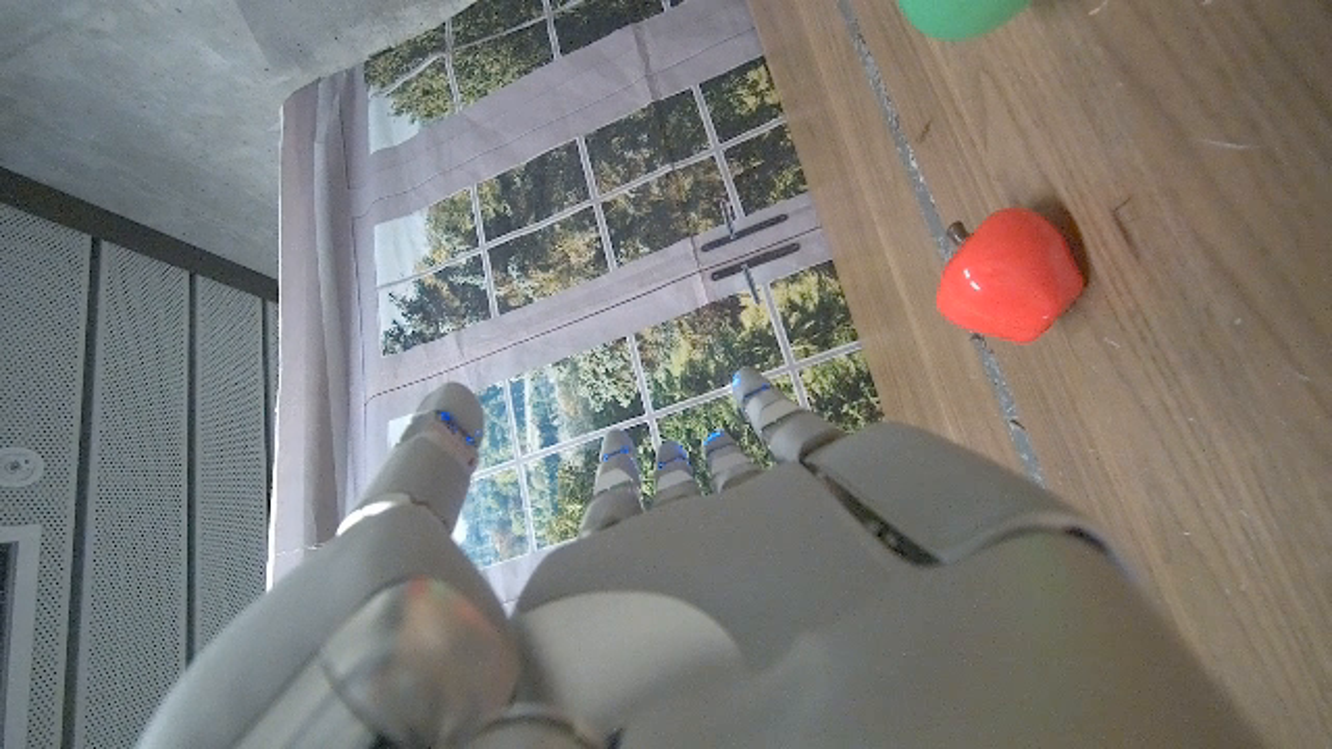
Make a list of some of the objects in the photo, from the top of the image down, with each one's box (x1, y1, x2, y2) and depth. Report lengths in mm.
1. window print curtain: [271, 0, 878, 587], 718 mm
2. red toy apple: [937, 208, 1084, 343], 221 mm

